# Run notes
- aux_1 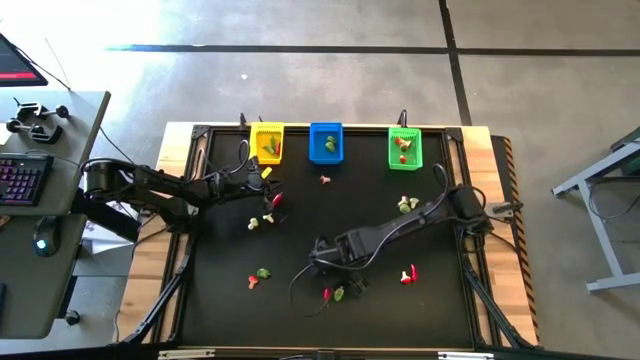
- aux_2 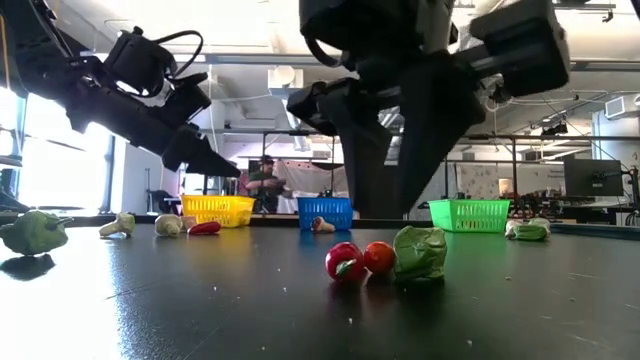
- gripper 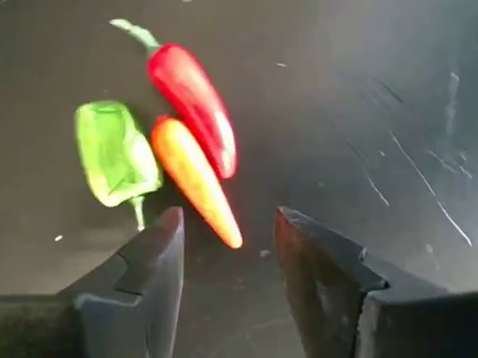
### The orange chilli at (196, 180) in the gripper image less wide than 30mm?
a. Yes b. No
a.

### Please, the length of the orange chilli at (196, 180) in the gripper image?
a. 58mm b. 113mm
a.

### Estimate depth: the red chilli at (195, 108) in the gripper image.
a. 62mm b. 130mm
b.

